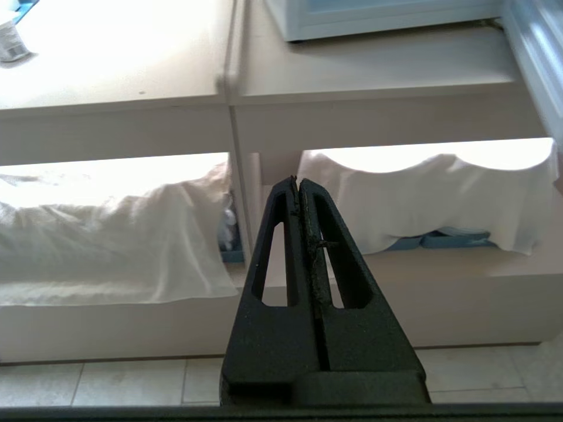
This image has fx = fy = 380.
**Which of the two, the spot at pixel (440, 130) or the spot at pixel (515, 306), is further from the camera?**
The spot at pixel (515, 306).

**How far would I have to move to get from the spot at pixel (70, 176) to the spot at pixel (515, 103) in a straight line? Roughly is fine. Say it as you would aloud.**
Eighty-eight centimetres.

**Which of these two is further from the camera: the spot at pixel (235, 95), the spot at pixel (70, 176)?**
The spot at pixel (70, 176).

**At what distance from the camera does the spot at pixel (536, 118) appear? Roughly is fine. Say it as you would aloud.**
Fifty-six centimetres.

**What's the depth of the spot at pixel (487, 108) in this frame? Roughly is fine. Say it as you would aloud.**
Fifty-four centimetres.

